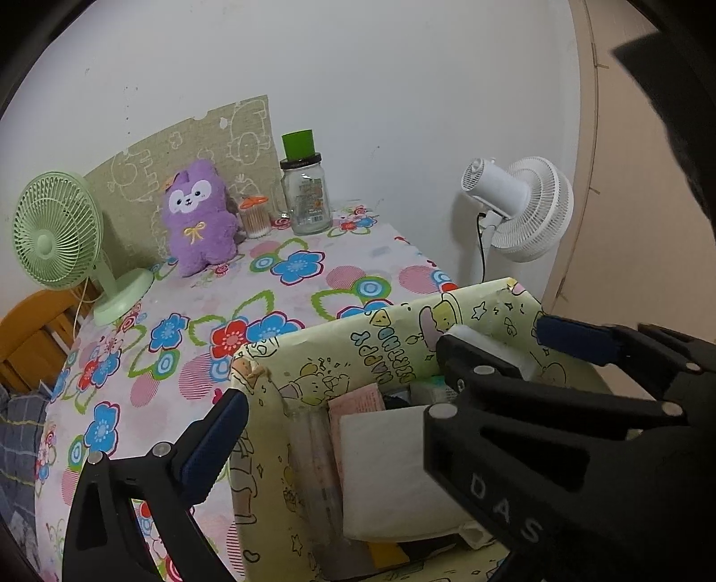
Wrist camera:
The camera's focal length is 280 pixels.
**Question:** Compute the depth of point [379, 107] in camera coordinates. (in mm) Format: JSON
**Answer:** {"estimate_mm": 490}

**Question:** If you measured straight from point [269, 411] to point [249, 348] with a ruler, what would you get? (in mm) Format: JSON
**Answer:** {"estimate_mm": 41}

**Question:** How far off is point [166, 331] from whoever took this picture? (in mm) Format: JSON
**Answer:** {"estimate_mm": 327}

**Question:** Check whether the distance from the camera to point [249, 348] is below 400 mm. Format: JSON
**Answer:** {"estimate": true}

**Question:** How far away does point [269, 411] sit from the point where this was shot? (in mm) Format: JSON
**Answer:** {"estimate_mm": 156}

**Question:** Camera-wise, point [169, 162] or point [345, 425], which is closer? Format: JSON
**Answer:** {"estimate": "point [345, 425]"}

